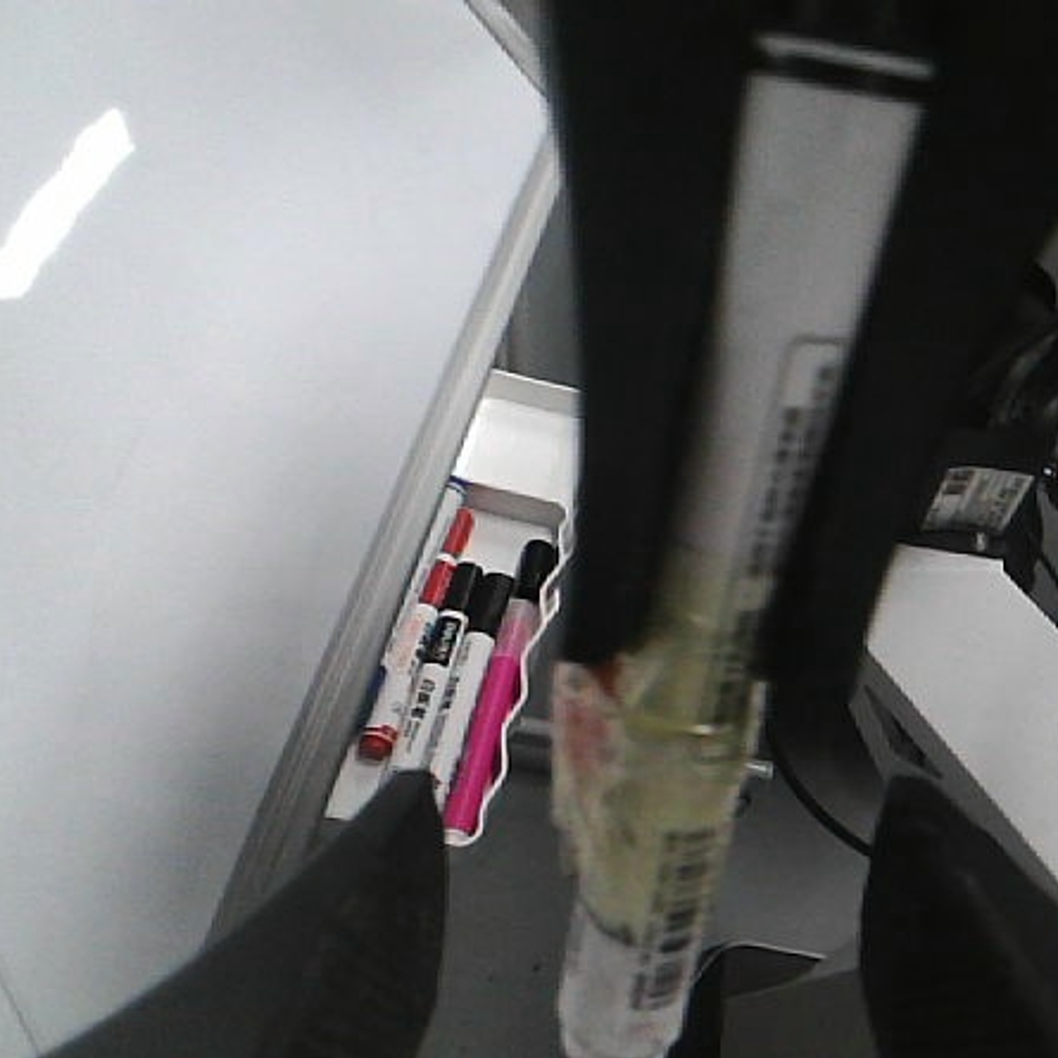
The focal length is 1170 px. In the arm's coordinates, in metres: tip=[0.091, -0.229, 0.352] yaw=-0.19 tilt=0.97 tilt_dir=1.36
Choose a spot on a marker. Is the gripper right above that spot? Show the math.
Marker: pixel (700, 788)
Where the gripper would land: (660, 856)
Error right in the picture ≈ 0.003 m
Error up in the picture ≈ 0.003 m
Picture right, in the arm's axes = (cos(yaw), sin(yaw)) = (cos(-0.19), sin(-0.19)) = (0.982, -0.189)
Picture up, in the arm's axes = (-sin(yaw), cos(yaw)) = (0.189, 0.982)
Move = error right × picture right + error up × picture up = 0.003 × (0.982, -0.189) + 0.003 × (0.189, 0.982) = (0.004, 0.002) m
Target = tip + move = (0.091, -0.229) + (0.004, 0.002) = (0.095, -0.227) m
Length of the move = √(0.004² + 0.002²) = 0.004 m
Lined up (within 0.02 m)? 0.004 < 0.02, so yes
